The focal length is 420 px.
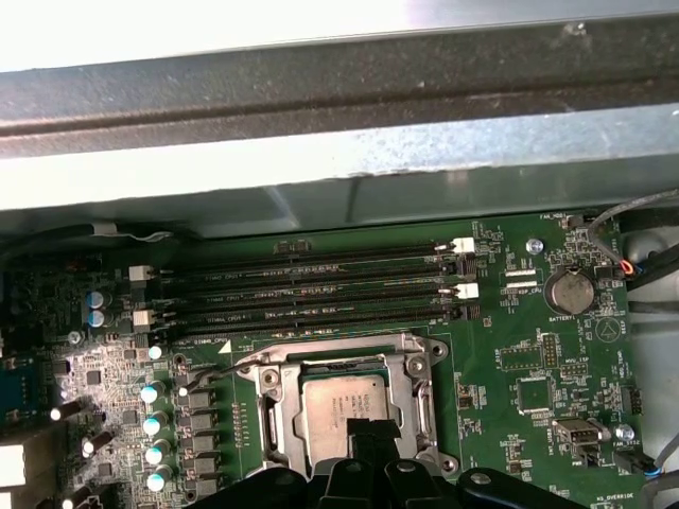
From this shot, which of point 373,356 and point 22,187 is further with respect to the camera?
point 373,356

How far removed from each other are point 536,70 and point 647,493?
22.0 cm

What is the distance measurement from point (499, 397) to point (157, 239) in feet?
0.588

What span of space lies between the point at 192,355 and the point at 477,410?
14.2 cm

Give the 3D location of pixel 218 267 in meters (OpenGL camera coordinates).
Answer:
(-0.059, -0.004, -0.205)

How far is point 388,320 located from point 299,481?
112mm

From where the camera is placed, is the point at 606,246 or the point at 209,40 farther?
the point at 209,40

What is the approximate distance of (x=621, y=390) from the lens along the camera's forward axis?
203 mm

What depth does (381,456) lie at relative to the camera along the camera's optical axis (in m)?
0.119

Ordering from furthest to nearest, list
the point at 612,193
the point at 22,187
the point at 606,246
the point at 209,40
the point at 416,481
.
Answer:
the point at 209,40 > the point at 606,246 > the point at 612,193 > the point at 416,481 > the point at 22,187

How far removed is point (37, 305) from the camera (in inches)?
8.07

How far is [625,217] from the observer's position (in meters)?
0.220

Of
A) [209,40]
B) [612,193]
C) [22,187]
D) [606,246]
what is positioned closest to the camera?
[22,187]

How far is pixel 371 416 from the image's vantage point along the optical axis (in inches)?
7.68

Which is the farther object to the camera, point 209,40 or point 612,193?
point 209,40

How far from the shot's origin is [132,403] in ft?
0.668

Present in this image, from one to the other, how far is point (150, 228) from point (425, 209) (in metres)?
0.117

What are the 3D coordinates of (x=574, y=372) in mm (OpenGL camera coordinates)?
(115, -55, -204)

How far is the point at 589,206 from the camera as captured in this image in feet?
0.640

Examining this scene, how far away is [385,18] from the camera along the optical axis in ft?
0.757

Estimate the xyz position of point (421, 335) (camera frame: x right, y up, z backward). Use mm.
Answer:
(40, -37, -204)

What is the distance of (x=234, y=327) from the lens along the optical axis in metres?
0.204

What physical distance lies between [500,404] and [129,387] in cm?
18.1
